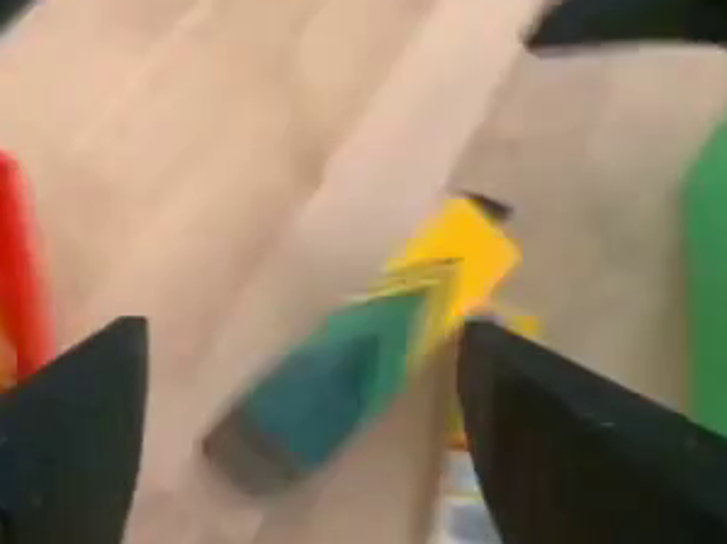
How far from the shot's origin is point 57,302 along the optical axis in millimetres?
268

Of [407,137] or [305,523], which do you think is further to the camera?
[407,137]

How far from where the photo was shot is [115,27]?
1.061 feet

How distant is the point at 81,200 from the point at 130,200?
18 mm

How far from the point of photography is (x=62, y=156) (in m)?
0.292

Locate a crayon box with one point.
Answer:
(361, 355)

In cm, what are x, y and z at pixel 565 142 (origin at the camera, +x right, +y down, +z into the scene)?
(8.7, -5.8, 36.0)

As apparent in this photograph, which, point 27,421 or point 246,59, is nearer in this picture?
point 27,421

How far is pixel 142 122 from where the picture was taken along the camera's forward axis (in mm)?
307

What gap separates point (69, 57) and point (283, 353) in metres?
0.154

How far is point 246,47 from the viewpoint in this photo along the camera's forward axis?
0.337m

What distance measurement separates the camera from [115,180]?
294 mm

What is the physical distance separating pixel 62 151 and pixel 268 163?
82 mm

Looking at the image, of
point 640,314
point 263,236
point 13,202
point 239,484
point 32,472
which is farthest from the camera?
point 640,314

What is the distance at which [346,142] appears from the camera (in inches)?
12.98

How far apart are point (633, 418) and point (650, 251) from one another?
0.284 metres

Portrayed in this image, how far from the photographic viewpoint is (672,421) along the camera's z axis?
0.264ft

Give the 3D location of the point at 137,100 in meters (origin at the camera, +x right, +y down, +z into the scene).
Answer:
(-0.094, -0.071, 0.311)
